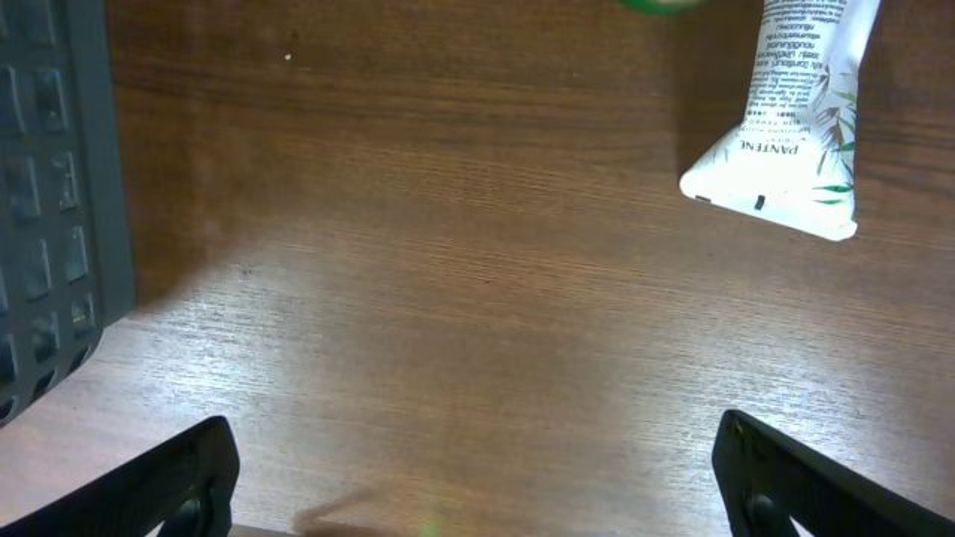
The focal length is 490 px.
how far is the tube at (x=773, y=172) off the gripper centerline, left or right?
5.0 in to the right
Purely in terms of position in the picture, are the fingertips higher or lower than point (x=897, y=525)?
higher
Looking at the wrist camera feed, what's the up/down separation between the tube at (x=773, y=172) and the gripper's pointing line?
0.8 in up
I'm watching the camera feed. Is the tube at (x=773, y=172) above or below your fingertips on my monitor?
above
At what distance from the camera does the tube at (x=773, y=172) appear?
8.1 in
